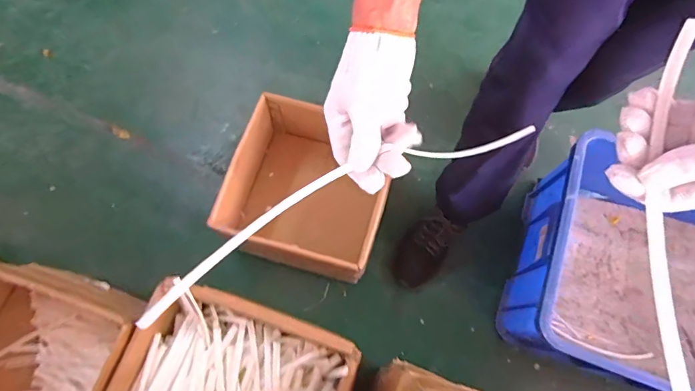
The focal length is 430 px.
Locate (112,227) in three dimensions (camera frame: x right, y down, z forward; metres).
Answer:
(-0.562, 0.076, 1.020)

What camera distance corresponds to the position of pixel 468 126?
0.752 m

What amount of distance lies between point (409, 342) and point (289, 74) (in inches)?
30.05

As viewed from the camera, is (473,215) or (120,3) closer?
(473,215)

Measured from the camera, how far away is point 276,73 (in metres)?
1.176

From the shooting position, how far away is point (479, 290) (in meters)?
0.966

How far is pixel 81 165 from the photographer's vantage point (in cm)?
106.5

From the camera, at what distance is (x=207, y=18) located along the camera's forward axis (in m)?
1.205

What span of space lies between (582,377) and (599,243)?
0.296m

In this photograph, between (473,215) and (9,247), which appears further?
(9,247)

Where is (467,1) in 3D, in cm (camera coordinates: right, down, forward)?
(34.1, -55.0, 121.0)

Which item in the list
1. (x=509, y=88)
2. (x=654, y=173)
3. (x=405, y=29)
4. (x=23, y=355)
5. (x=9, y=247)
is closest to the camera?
(x=654, y=173)

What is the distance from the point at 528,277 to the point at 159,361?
0.683 m

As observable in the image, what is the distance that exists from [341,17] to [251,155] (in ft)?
1.851

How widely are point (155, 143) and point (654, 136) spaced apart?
1080mm

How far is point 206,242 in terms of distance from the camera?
1003 millimetres

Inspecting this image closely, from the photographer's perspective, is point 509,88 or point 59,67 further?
point 59,67

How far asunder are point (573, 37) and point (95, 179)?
1066 millimetres

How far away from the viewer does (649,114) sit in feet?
1.129

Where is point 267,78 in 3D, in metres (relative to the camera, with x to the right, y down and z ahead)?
(-0.218, -0.321, 1.169)

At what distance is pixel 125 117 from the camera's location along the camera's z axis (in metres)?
1.143

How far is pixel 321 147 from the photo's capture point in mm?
1021

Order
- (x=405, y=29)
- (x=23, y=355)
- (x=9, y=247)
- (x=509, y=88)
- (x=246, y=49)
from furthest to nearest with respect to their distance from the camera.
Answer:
(x=246, y=49) > (x=9, y=247) > (x=23, y=355) > (x=509, y=88) > (x=405, y=29)
